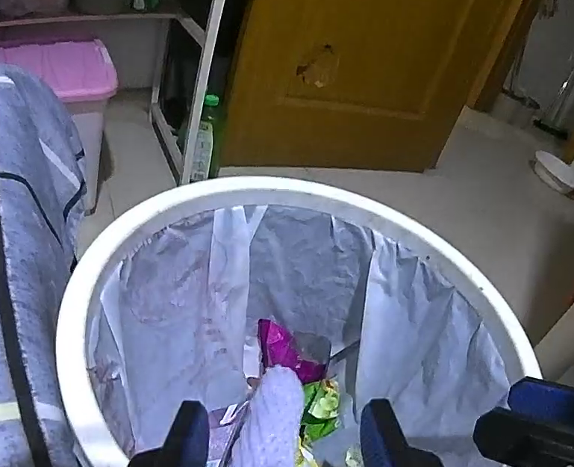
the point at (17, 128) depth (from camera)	28.8 centimetres.
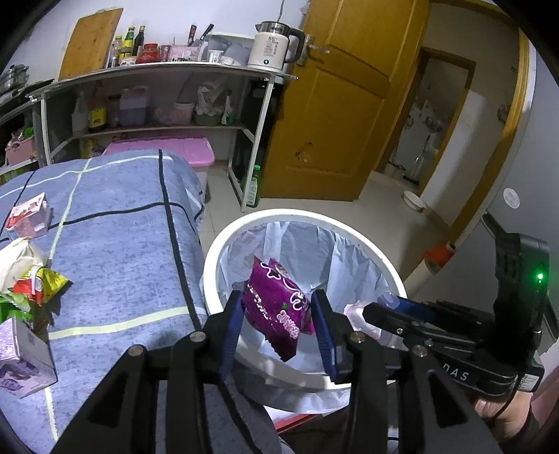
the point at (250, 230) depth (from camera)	27.9 centimetres.
